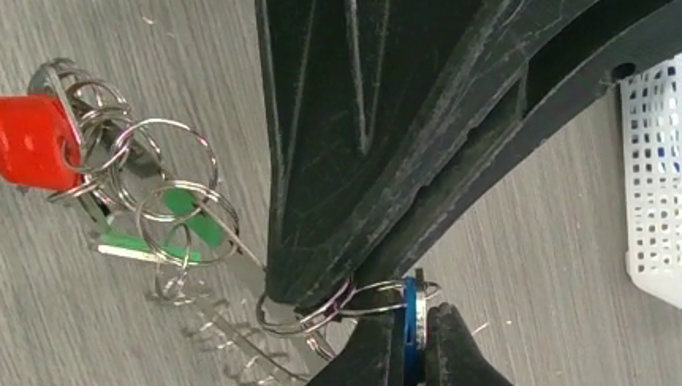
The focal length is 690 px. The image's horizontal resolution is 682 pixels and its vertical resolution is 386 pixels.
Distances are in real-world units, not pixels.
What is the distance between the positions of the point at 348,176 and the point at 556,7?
51 mm

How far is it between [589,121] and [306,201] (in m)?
0.381

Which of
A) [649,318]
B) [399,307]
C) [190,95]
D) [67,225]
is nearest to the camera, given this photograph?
[399,307]

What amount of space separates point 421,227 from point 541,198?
33.3 centimetres

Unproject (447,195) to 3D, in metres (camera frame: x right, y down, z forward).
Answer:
(0.021, 0.001, 0.136)

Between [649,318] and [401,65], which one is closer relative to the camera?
[401,65]

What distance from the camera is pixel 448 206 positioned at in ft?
0.451

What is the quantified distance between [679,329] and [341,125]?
49.2cm

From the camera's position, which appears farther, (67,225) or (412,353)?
(67,225)

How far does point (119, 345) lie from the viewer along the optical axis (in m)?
0.318

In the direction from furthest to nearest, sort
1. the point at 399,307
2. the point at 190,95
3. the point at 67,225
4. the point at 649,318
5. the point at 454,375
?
the point at 649,318, the point at 190,95, the point at 67,225, the point at 399,307, the point at 454,375

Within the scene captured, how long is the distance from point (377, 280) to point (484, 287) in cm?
29.7

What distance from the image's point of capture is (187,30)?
1.103 feet

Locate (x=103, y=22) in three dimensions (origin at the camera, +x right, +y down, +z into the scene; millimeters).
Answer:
(-102, -74, 319)

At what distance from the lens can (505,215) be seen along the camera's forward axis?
435 millimetres

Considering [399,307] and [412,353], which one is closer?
[412,353]

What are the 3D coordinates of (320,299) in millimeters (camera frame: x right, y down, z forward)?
(-4, 22, 142)

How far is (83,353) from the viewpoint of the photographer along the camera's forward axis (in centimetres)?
31.1

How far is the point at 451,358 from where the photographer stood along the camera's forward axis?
0.102m

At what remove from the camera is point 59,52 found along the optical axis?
310 mm

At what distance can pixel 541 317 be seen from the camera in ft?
1.473

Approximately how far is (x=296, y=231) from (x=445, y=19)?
0.171 ft

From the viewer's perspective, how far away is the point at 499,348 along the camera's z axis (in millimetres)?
430
